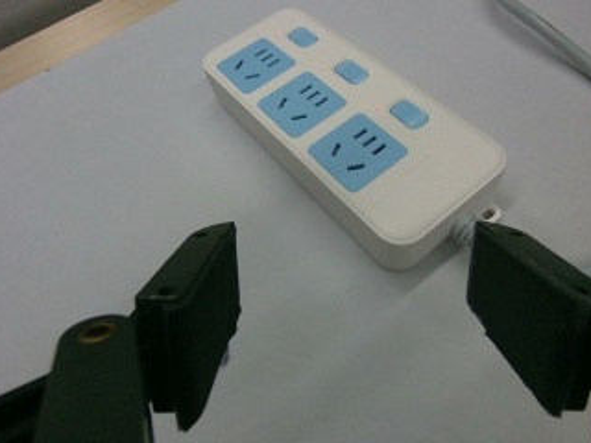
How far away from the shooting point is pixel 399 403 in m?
0.155

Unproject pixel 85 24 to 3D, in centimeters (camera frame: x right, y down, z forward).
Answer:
(-18.8, -17.7, 37.2)

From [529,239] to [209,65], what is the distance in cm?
19.9

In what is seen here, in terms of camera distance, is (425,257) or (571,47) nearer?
(425,257)

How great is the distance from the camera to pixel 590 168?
7.54 inches

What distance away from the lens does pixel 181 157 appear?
0.784 feet

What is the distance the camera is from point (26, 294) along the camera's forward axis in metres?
0.210

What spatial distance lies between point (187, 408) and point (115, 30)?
376 millimetres

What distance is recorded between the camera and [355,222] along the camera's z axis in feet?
0.570

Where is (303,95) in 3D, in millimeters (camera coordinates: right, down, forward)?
(5, -65, 205)

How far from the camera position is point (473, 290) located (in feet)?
0.313

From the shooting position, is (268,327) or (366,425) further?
(268,327)

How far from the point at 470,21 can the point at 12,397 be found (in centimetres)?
30.0

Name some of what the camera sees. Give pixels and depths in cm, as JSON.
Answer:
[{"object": "blue rocker switch", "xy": [409, 115], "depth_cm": 18.7}]

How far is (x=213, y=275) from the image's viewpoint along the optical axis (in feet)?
0.273

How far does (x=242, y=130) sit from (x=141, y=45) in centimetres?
12.7

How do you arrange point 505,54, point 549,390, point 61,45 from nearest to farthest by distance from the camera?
point 549,390 < point 505,54 < point 61,45

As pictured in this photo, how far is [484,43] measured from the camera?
24.7 centimetres
